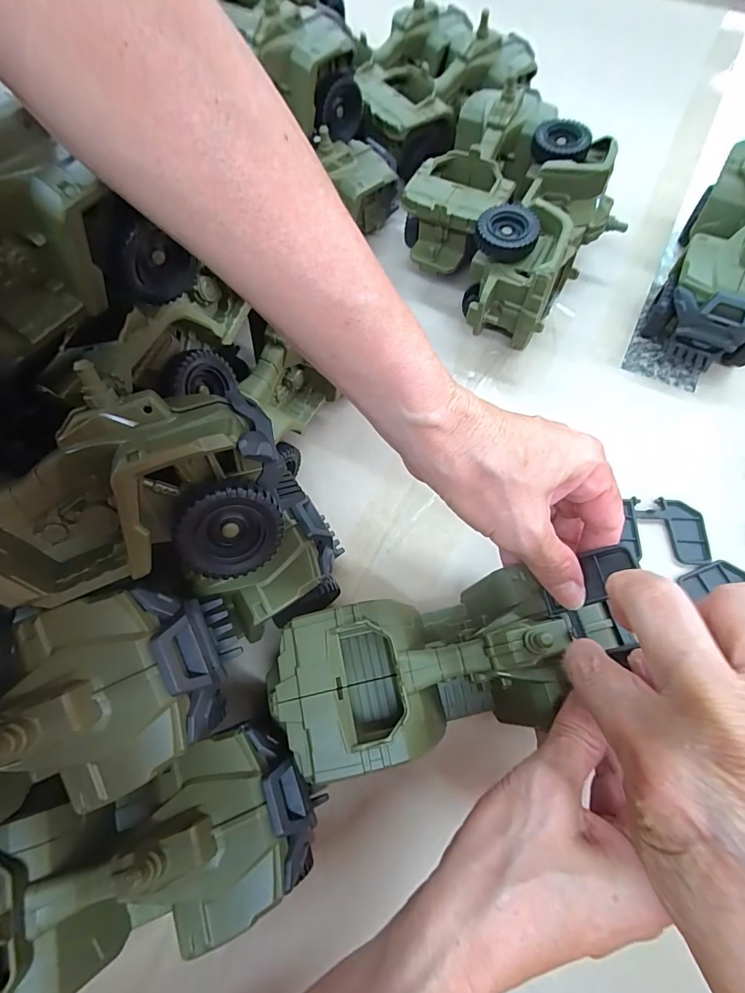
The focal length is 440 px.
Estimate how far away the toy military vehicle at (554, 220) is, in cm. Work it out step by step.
Opposite edges: (607, 137), (479, 333)
True size ≈ 19.1 cm
Size in pixels = √((607 − 479)² + (333 − 137)²) = 234 px
Distance = focal length × true size / size in pixels = 440 × 19.1 / 234 = 35.9 cm
